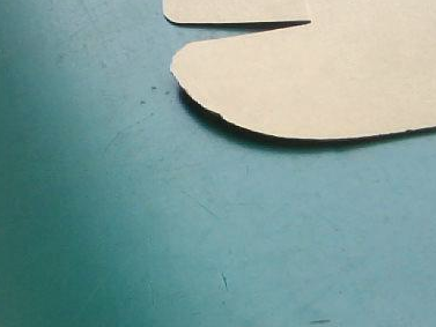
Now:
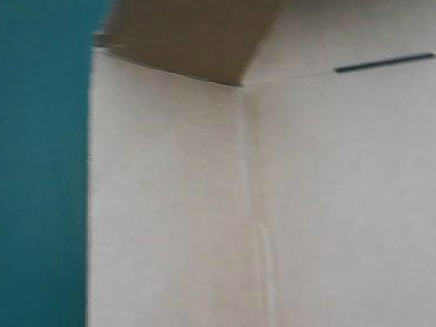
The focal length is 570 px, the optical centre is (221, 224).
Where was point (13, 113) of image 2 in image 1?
out of view
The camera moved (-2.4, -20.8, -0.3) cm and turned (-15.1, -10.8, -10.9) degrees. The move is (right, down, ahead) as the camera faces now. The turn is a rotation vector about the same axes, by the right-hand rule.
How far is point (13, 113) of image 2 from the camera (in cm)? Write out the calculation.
Same point in image 1: out of view, so can't triangulate
Estimated depth ≈ 39.2 cm
